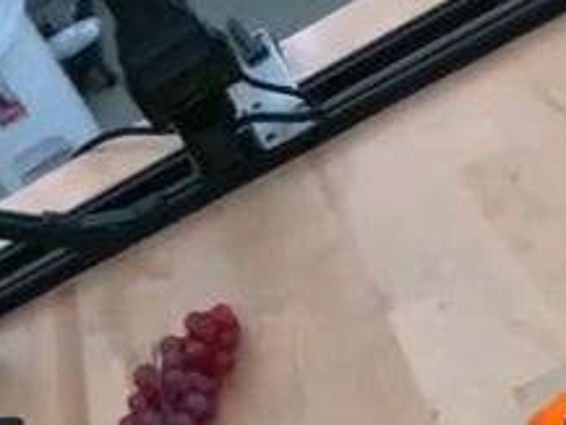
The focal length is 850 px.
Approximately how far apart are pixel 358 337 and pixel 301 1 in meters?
2.22

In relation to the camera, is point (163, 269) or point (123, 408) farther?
point (163, 269)

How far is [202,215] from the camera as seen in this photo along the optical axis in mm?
748

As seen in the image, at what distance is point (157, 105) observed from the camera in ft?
2.24

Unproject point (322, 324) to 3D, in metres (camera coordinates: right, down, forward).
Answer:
(0.027, 0.081, 0.600)

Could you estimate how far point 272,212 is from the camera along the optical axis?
712mm

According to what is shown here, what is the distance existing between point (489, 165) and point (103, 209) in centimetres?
34.7

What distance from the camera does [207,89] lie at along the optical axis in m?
0.70

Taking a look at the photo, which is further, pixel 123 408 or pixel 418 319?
pixel 123 408

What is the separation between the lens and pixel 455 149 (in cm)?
67.3

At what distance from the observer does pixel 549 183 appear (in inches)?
23.90

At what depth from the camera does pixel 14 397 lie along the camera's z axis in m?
0.68

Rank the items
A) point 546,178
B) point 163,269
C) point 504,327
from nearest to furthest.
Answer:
point 504,327 < point 546,178 < point 163,269

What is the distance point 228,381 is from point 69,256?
9.38 inches

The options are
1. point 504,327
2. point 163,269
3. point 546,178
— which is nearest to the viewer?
point 504,327

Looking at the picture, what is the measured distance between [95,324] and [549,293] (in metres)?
0.37

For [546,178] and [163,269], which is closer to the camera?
[546,178]

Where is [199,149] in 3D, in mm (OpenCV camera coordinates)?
(-74, -53, 737)

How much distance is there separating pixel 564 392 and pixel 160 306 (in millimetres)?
328

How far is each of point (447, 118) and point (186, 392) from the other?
31.0 centimetres

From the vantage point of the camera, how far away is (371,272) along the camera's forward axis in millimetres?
618

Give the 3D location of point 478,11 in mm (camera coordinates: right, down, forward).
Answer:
(164, -169, 758)

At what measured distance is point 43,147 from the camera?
252.0 centimetres
